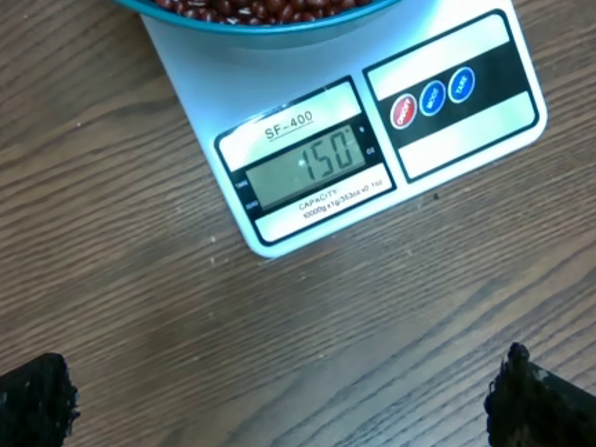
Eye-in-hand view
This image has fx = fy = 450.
To aim at the scale @ column 454, row 124, where should the TCP go, across and up or down?
(A) right 7.5 centimetres, down 2.2 centimetres
(B) right 7.5 centimetres, up 2.2 centimetres
(C) left 7.5 centimetres, up 2.2 centimetres
(D) left 7.5 centimetres, down 2.2 centimetres
-> B
Measured only along the gripper's pointing direction, how far away from the fingertips is the scale @ column 454, row 124?
(A) 20.6 centimetres
(B) 31.7 centimetres
(C) 13.4 centimetres
-> C
